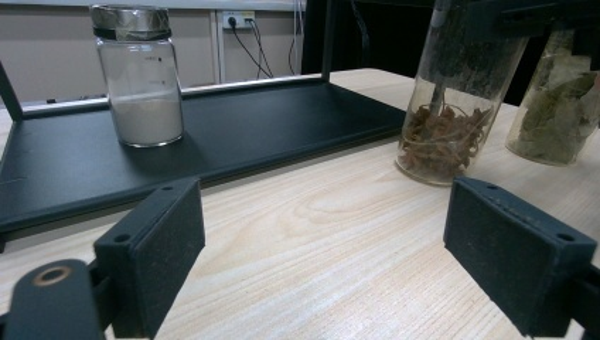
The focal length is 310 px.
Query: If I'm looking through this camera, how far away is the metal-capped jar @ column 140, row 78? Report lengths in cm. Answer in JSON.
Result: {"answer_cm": 23.5}
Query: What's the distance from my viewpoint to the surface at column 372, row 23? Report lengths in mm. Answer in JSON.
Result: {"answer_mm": 1352}
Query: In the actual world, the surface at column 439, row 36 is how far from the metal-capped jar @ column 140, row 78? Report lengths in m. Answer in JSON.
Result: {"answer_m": 0.223}
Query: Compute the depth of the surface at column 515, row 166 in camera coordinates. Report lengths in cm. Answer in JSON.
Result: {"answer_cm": 29.2}
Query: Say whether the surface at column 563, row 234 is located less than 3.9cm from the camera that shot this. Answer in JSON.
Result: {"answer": false}
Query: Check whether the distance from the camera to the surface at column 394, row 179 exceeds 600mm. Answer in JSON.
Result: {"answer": false}
